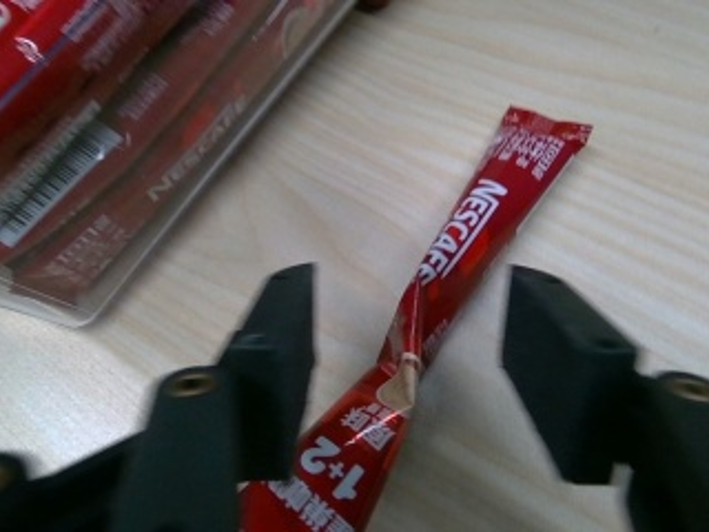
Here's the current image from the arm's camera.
How much distance lies between the single red stick located at column 448, row 260 and the point at column 262, row 185, point to point?
Answer:
2.7 inches
Say whether the single red stick located at column 448, row 260 is located less than 2 inches from the camera that shot this. (yes/no)
Answer:
no
distance from the point at column 355, row 134 to the point at column 293, row 437?
Answer:
4.2 inches
Please identify which of the point at column 402, row 267 and the point at column 355, row 134 is nearest the camera.
Answer:
the point at column 402, row 267
which is nearer, the point at column 262, row 29 or the point at column 293, row 437
Answer:
the point at column 293, row 437
